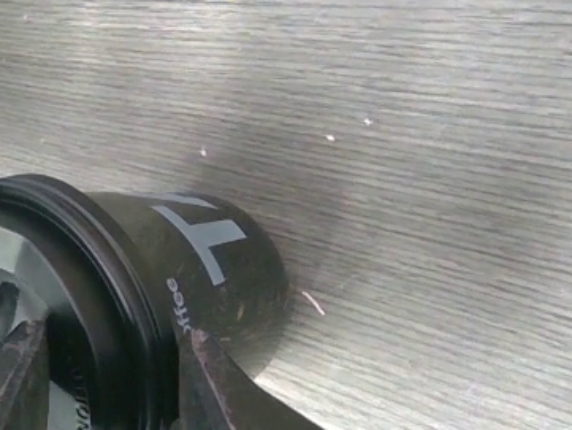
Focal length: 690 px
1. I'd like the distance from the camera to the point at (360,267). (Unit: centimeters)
around 21.2cm
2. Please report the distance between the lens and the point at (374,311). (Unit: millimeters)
around 212mm
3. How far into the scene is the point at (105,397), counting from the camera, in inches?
around 5.1in
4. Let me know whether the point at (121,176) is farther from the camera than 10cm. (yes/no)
yes
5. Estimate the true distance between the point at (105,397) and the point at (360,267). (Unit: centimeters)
around 10.2cm
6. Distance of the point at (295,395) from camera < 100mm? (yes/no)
no
